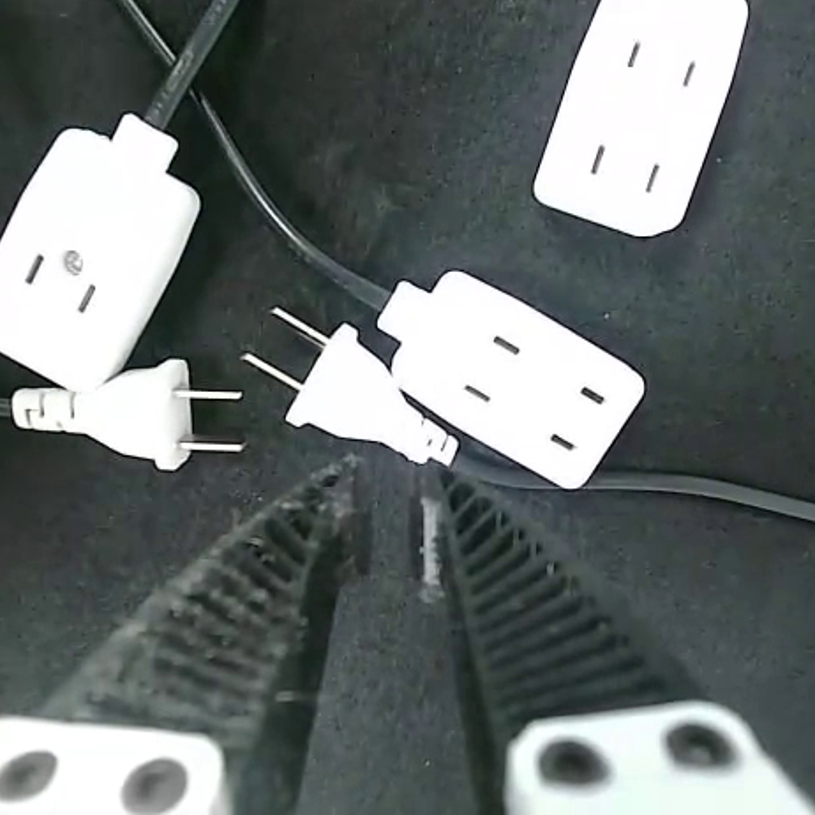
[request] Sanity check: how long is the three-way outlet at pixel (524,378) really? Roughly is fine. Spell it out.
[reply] Two inches.
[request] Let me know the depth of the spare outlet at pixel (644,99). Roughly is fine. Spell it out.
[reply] Six inches.
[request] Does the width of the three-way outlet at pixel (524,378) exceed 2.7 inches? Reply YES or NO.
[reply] NO.
